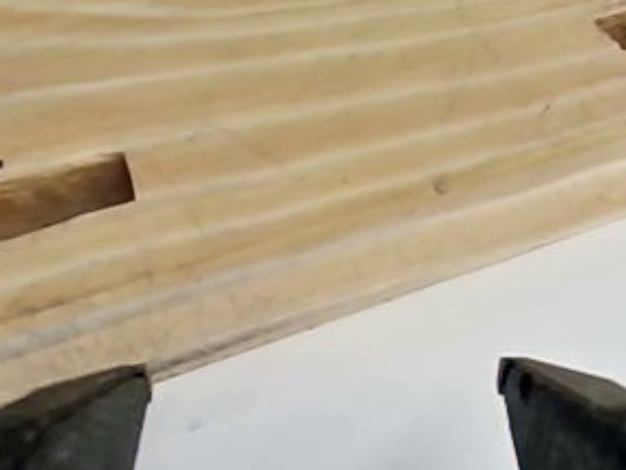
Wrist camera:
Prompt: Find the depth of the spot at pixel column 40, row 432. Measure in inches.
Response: 2.8 inches.

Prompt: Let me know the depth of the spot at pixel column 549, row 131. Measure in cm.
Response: 14.0 centimetres.

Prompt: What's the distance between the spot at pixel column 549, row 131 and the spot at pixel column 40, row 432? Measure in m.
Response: 0.114 metres.

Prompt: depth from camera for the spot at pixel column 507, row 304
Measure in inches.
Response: 5.5 inches.

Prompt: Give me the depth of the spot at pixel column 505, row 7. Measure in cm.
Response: 16.8 centimetres.

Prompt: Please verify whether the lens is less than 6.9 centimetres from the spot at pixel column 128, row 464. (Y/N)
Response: N.

